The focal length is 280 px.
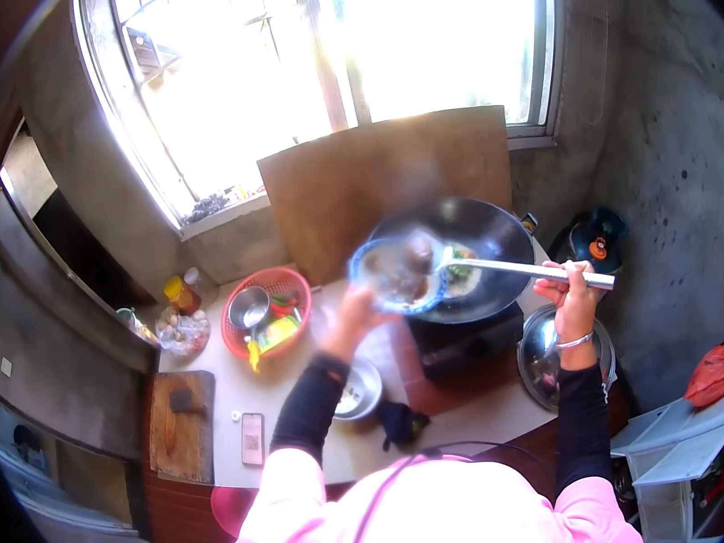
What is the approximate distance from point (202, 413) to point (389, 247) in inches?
29.78

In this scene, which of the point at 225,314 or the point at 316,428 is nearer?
the point at 316,428

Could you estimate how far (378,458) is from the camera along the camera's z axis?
572 mm

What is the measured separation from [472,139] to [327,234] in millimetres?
552

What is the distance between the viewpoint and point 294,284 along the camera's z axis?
3.087 ft

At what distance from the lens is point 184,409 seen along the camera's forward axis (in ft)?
2.292

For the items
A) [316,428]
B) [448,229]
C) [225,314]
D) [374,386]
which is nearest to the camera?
[316,428]

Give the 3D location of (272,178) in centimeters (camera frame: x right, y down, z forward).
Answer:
(-26.9, -27.3, 76.2)

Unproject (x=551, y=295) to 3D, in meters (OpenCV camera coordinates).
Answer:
(0.256, 0.032, 0.314)

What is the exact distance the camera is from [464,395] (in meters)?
0.615

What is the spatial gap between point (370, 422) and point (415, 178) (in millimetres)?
715

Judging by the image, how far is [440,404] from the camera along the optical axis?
62.0 centimetres

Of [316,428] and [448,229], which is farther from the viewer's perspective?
[448,229]

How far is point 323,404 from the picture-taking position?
359mm

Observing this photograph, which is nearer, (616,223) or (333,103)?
(333,103)

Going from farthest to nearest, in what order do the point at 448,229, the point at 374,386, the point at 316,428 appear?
the point at 448,229
the point at 374,386
the point at 316,428

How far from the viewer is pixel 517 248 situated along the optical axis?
0.589 metres

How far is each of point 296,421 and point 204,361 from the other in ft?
2.435

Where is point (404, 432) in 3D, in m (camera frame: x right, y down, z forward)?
(0.095, 0.382, 0.576)

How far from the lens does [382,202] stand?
0.826 metres

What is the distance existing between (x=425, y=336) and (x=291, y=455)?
0.429m

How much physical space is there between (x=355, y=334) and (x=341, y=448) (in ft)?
1.371

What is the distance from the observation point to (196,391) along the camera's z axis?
0.738 m
